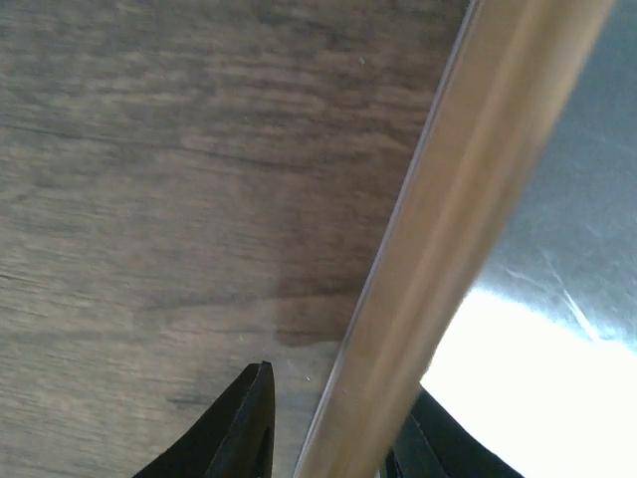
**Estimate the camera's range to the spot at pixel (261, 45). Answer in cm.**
8.5 cm.

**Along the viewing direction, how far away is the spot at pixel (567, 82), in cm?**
7.5 cm.

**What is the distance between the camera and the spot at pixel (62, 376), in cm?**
12.3 cm.

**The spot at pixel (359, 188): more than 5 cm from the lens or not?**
Yes.

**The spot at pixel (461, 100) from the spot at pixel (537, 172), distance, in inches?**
0.9 in.

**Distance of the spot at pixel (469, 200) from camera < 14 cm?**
Yes.

